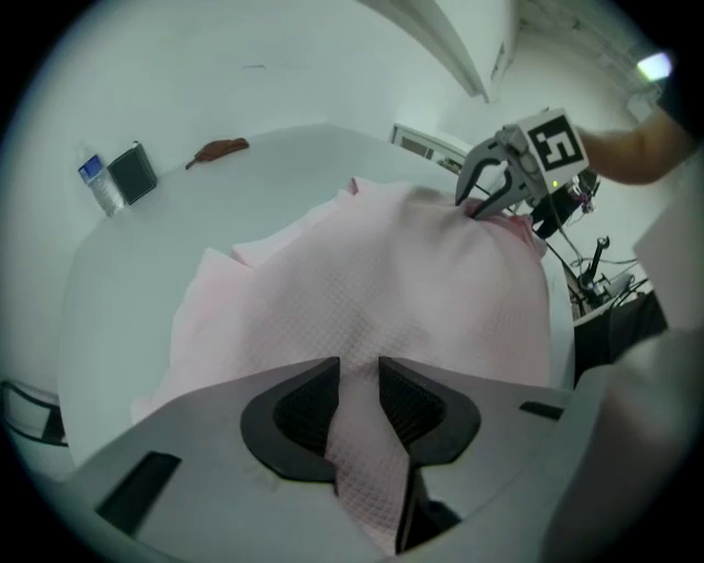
The distance from the camera to point (388, 147) comes out to 0.428 m.
In this image, the depth of point (339, 155) is roughly 0.331 m.
As the crow flies, point (249, 322) to point (211, 294) is 0.050 m.
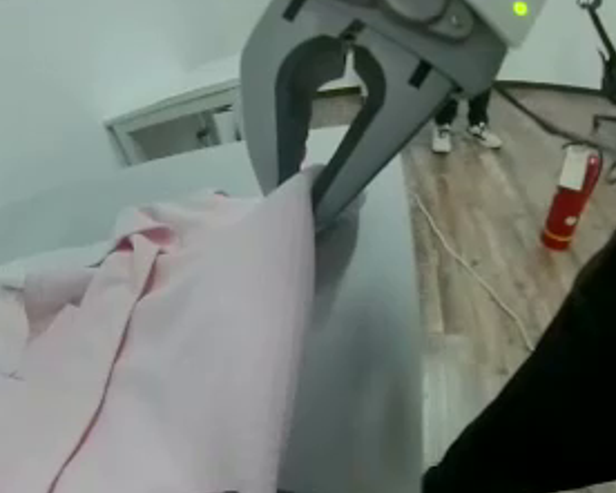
The distance from the camera to point (434, 286) comes out to 1.182 m.
In this image, the depth of point (516, 282) is roughly 1.150 m.
As the crow flies, point (199, 166) to point (164, 25) is 1.471 m.
